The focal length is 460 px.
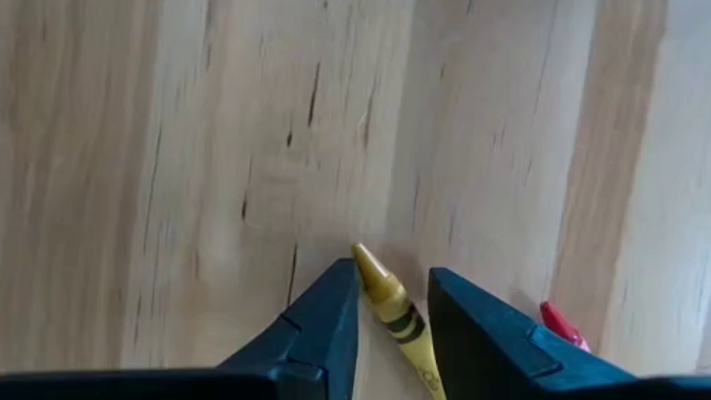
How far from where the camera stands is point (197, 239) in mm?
90

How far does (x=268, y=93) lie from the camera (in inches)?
3.36

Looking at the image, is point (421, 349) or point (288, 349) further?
point (421, 349)

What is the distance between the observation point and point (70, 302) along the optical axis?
0.304 ft

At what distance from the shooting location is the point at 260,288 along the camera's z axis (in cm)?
9.0

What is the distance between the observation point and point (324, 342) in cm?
6.6

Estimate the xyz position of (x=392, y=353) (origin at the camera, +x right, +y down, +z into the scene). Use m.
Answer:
(0.008, 0.031, 0.093)

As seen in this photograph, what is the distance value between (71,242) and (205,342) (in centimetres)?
3.3

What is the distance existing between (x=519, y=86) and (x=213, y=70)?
58 mm

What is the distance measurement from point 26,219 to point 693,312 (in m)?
0.136

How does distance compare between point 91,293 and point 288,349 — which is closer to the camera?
point 288,349

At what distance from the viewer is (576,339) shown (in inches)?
3.58

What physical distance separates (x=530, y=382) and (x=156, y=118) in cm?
7.9

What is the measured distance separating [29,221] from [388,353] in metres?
0.076

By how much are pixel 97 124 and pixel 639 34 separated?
10.7 centimetres

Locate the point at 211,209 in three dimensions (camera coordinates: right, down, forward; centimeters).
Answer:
(-2.7, 0.2, 8.7)

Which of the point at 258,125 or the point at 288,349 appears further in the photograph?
the point at 258,125

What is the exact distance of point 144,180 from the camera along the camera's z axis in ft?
0.297

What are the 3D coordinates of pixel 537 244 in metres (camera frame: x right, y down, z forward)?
(0.036, 0.009, 0.090)

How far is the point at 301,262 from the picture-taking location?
89mm

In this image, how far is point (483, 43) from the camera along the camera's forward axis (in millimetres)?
89
